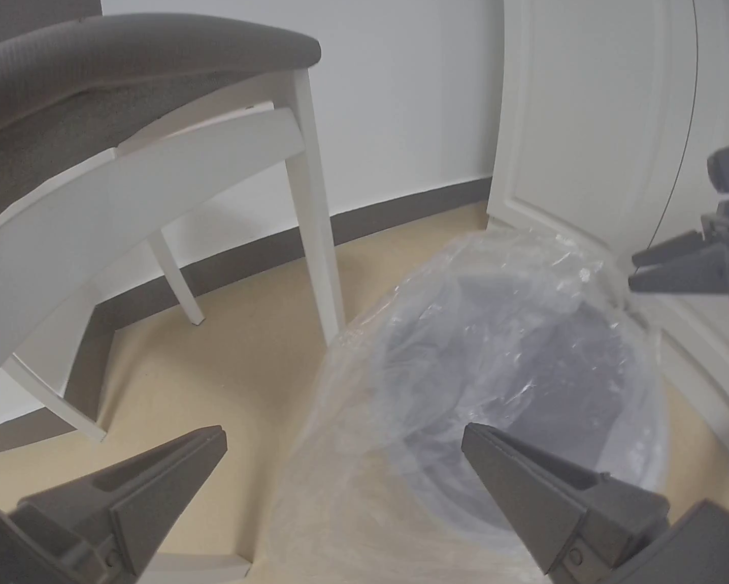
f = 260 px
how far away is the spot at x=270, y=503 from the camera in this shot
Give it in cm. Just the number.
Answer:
27.4
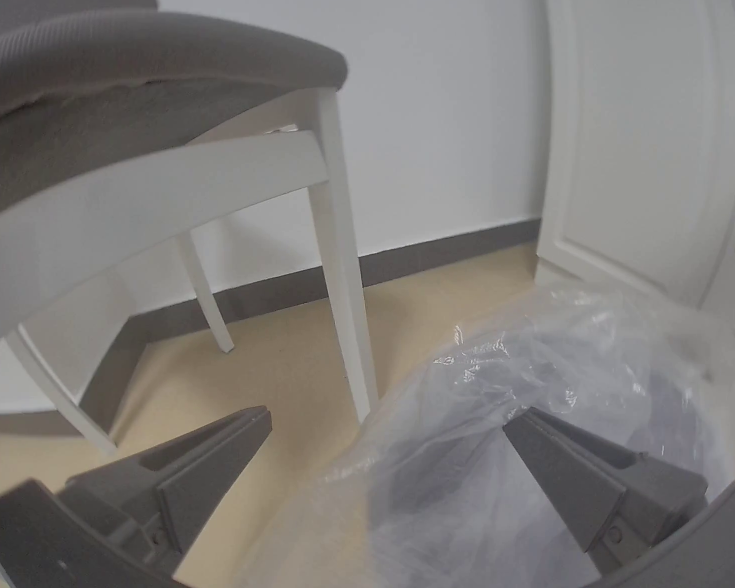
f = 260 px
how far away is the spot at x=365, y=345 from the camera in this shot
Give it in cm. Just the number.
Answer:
28.1
